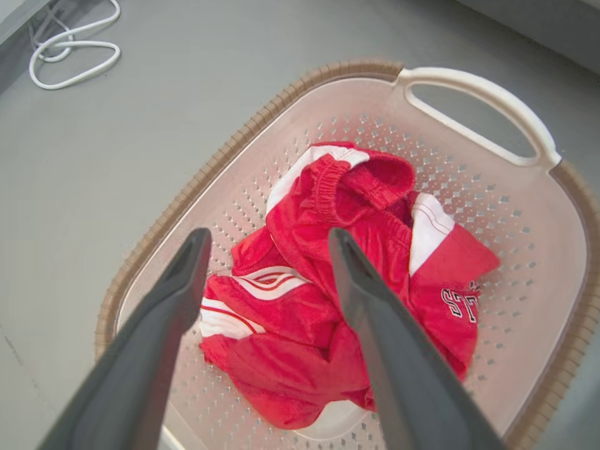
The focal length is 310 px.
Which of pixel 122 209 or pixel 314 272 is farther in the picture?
pixel 122 209

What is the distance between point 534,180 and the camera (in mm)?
205

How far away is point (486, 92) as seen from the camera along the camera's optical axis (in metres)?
0.184

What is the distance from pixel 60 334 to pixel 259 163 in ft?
1.046

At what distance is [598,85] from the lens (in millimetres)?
371

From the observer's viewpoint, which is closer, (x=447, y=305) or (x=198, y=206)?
(x=198, y=206)

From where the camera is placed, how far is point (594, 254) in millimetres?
177

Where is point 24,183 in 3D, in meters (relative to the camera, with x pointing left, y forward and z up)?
(0.383, 0.386, 0.057)

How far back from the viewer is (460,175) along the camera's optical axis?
0.249 metres

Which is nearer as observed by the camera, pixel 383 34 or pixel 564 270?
pixel 564 270

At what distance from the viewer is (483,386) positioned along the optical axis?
0.646 feet

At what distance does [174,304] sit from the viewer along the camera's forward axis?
74mm

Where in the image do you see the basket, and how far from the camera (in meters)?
(254, 124), 0.211 meters

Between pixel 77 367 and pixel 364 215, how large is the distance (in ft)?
1.170

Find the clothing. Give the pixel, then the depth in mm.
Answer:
(287, 337), 266 mm

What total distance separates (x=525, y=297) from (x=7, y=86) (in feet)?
2.331

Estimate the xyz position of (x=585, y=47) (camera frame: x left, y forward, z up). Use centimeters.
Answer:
(-28.9, 30.2, 17.9)

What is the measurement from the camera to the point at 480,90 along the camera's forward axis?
0.606 ft

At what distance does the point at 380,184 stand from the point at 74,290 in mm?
368
